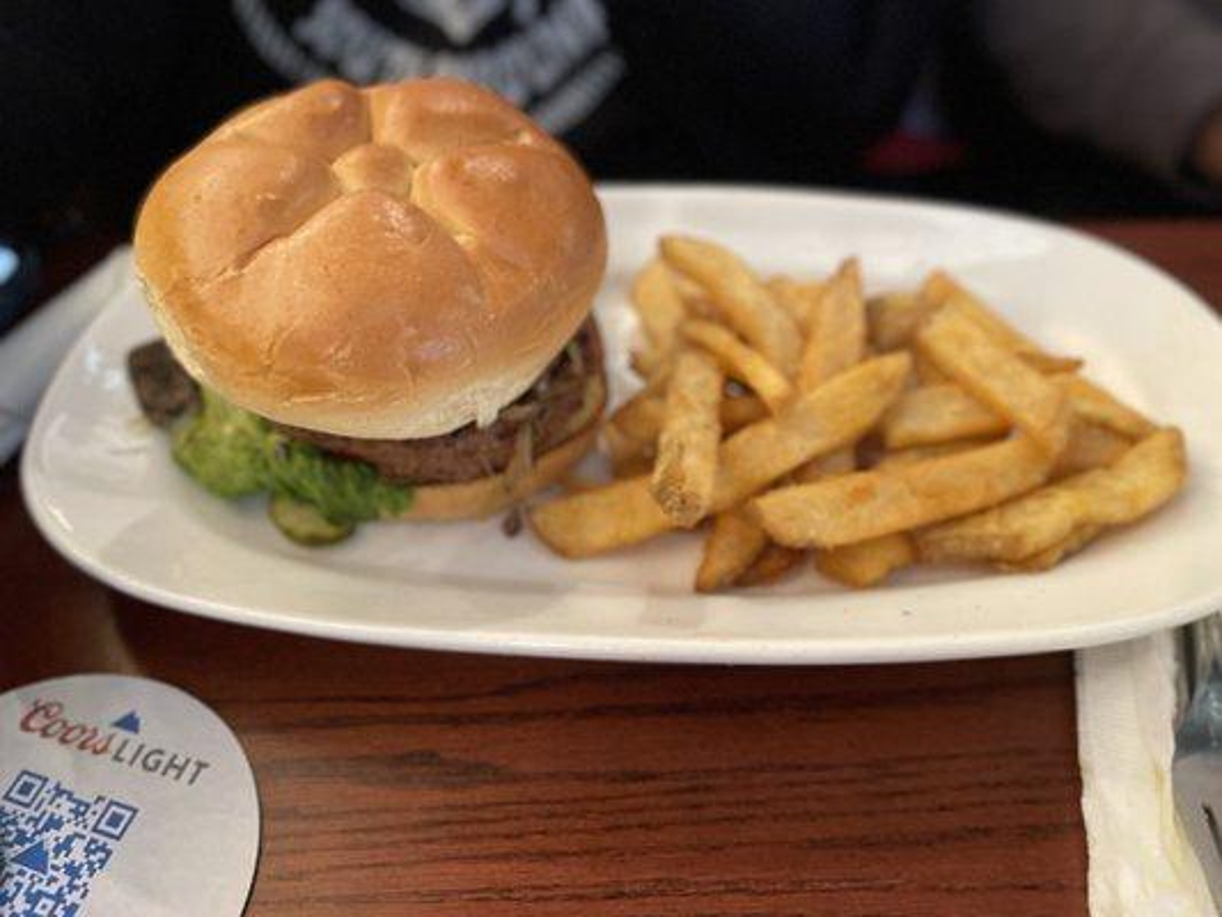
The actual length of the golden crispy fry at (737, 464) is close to 0.09 metres.
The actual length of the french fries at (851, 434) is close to 0.14 metres.
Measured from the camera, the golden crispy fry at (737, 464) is 0.39 metres away.
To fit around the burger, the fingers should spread 0.10 metres.
